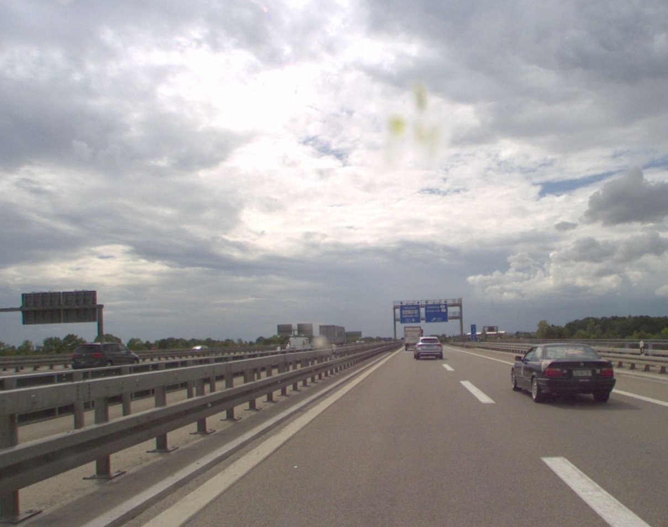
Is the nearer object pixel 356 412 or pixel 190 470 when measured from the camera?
pixel 190 470

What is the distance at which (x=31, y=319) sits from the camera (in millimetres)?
75566

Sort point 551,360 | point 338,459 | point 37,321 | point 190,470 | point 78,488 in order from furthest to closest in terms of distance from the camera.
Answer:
point 37,321
point 551,360
point 338,459
point 190,470
point 78,488

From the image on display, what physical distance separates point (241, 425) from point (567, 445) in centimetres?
516

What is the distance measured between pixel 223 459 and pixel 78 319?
74.9 metres

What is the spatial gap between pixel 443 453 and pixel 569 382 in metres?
4.73

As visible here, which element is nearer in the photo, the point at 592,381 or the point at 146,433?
the point at 146,433

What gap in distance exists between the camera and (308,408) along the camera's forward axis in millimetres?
11268

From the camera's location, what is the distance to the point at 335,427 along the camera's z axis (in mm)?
8877

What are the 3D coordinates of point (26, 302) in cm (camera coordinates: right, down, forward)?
(-3956, 555, 7615)

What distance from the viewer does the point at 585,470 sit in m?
5.30

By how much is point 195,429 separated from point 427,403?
5201 mm

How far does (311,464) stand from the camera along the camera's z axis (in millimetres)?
6481

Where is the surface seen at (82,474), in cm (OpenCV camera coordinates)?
(-262, 222, 582)

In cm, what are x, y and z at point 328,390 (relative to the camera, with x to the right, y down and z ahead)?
(-12, 354, 1487)

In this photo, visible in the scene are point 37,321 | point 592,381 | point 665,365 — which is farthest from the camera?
point 37,321

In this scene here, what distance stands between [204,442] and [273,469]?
1844 mm

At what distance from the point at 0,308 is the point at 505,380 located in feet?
249

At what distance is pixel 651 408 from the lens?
964cm

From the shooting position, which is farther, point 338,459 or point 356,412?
point 356,412

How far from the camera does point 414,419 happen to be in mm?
9351

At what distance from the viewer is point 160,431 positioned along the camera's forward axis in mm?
6225

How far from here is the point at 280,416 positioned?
31.9 feet
